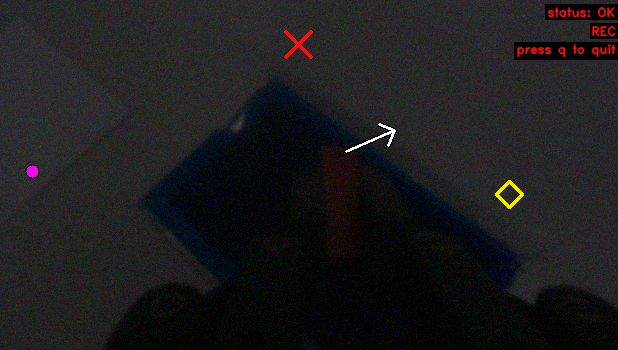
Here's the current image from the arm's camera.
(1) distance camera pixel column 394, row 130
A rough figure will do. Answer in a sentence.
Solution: The depth is 16 cm.
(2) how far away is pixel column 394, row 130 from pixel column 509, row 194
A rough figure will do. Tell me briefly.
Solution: Roughly 6 cm in a straight line.
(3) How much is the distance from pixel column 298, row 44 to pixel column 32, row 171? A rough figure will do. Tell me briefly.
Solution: roughly 15 cm
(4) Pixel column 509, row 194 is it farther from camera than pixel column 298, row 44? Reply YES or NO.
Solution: NO.
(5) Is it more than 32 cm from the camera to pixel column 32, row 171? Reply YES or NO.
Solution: NO.
